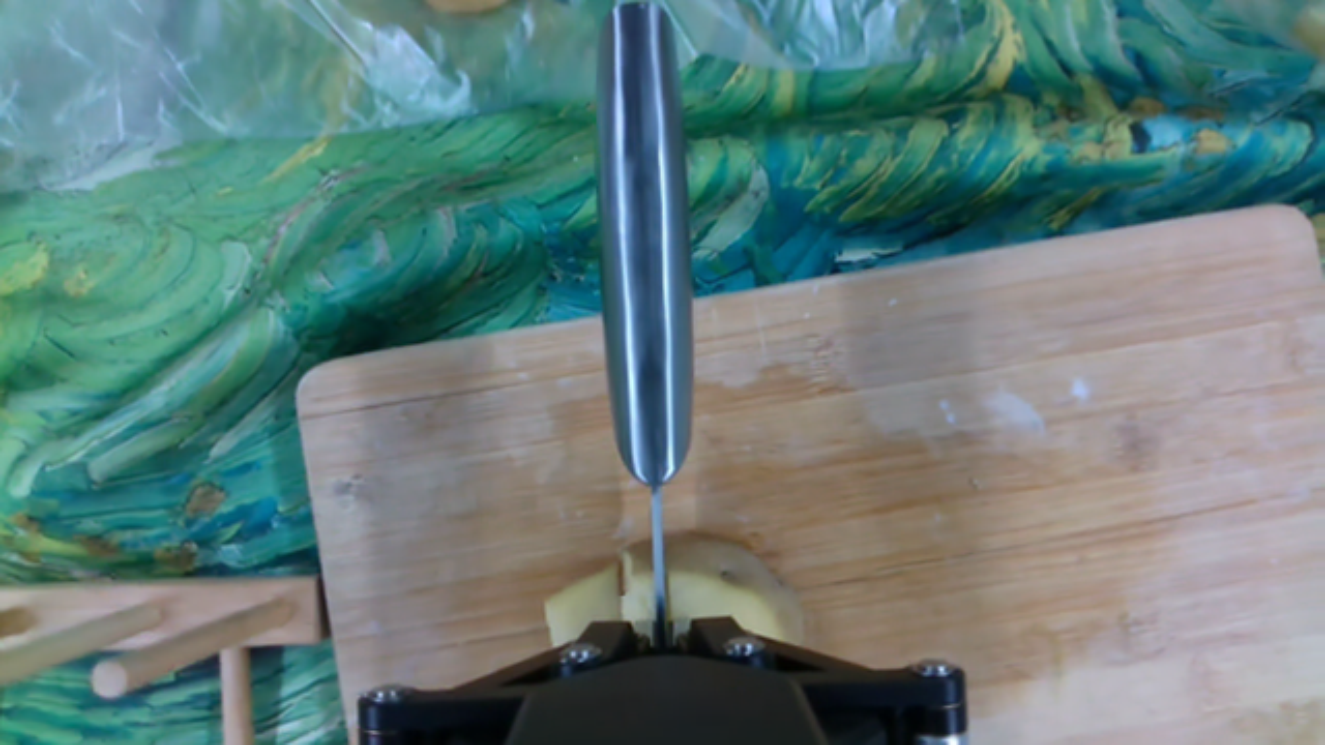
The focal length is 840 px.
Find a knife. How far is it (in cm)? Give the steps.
Position in the image: (646, 249)
Edges: (605, 326), (692, 322)
Size in the image = sqrt((692 - 605)^2 + (326 - 322)^2) = 87 px
Physical size: about 1.5 cm
Distance from the camera = focal length * physical size / size in the image = 840 * 1.5 / 87 = 14.5 cm
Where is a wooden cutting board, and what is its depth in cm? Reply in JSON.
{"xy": [1036, 477], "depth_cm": 27.8}
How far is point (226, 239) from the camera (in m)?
0.295
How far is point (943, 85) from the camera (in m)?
0.296
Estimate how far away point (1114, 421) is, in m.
0.279
